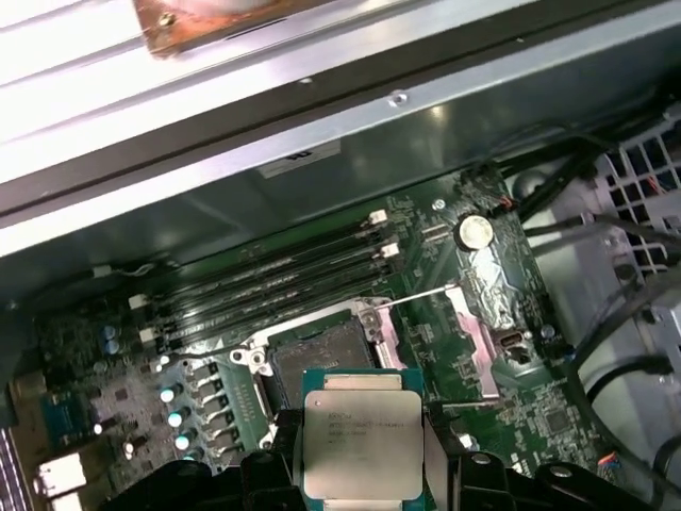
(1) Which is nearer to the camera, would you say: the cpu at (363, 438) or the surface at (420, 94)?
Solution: Measured from the camera, the closer of the cpu at (363, 438) and the surface at (420, 94) is the surface at (420, 94).
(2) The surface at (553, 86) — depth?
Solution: The estimated depth of the surface at (553, 86) from the camera is 0.166 m.
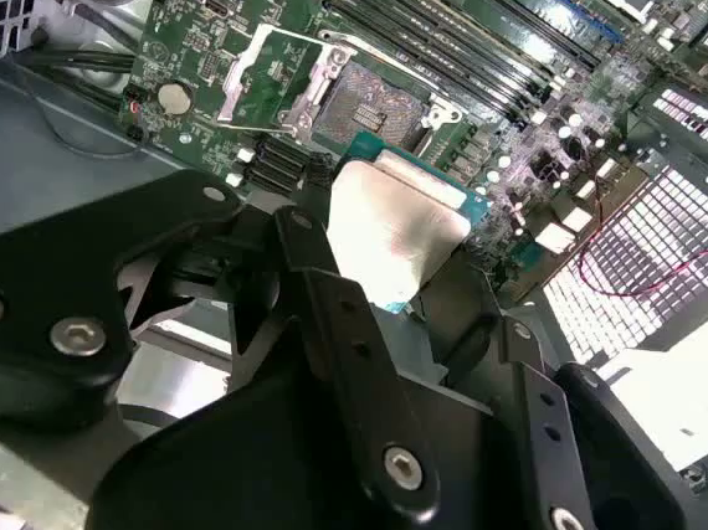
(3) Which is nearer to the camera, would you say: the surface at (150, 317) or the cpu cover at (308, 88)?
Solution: Measured from the camera, the closer of the surface at (150, 317) and the cpu cover at (308, 88) is the surface at (150, 317).
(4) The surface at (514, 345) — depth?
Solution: The estimated depth of the surface at (514, 345) from the camera is 0.113 m.
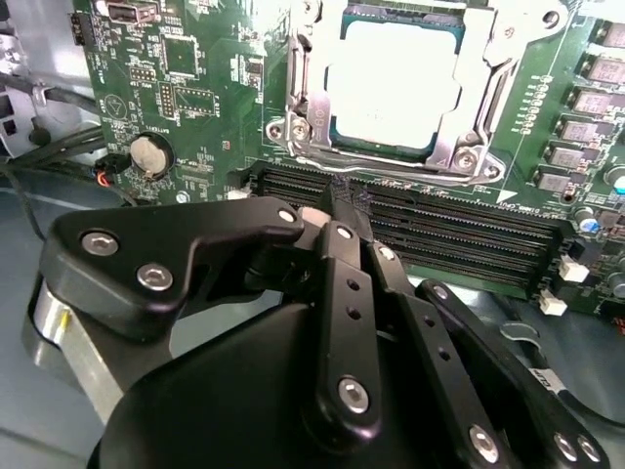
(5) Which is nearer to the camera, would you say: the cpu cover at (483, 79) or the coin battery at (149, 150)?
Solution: Measured from the camera, the closer of the cpu cover at (483, 79) and the coin battery at (149, 150) is the cpu cover.
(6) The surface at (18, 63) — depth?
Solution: The estimated depth of the surface at (18, 63) from the camera is 0.206 m.
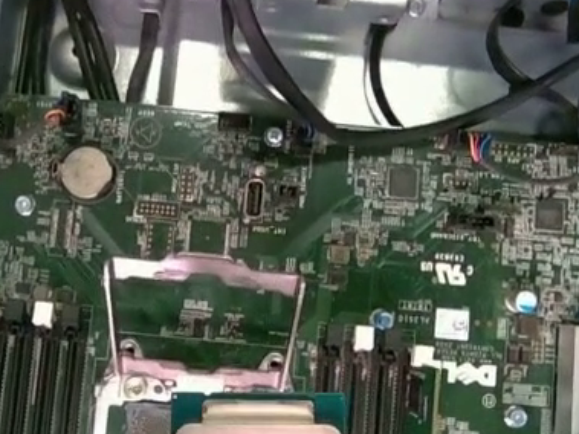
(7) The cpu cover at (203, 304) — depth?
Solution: The estimated depth of the cpu cover at (203, 304) from the camera is 0.230 m.
